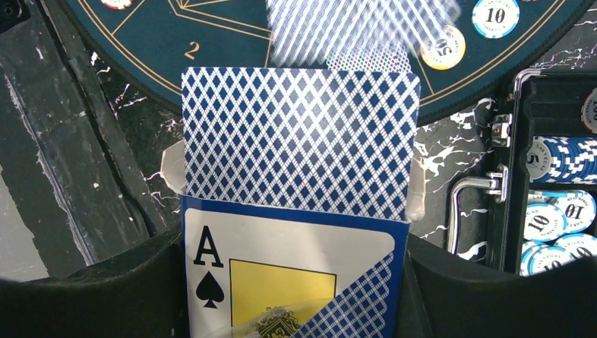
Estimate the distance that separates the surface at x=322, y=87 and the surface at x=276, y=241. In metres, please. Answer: 0.04
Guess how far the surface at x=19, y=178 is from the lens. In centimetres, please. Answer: 35
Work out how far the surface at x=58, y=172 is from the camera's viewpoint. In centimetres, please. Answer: 35
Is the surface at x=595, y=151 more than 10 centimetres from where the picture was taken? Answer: yes
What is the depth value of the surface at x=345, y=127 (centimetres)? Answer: 8
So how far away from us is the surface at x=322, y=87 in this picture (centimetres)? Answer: 8
